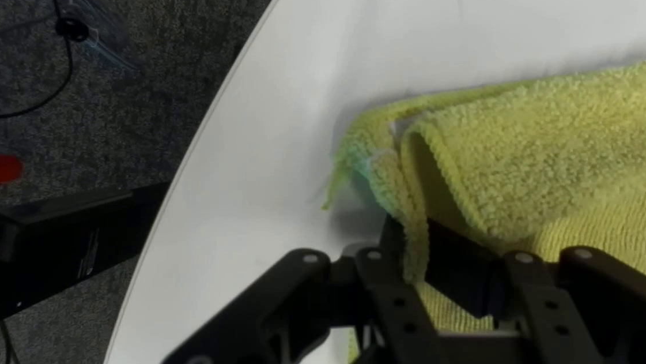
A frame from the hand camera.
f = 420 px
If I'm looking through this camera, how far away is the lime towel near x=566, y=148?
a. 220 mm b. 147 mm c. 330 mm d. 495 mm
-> b. 147 mm
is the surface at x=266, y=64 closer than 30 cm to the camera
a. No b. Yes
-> b. Yes
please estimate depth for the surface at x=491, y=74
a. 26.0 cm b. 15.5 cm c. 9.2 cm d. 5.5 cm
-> b. 15.5 cm
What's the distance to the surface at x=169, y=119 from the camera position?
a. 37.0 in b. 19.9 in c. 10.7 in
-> a. 37.0 in
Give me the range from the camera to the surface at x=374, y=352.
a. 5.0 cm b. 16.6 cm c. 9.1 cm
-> c. 9.1 cm
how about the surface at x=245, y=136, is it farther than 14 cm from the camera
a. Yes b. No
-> a. Yes
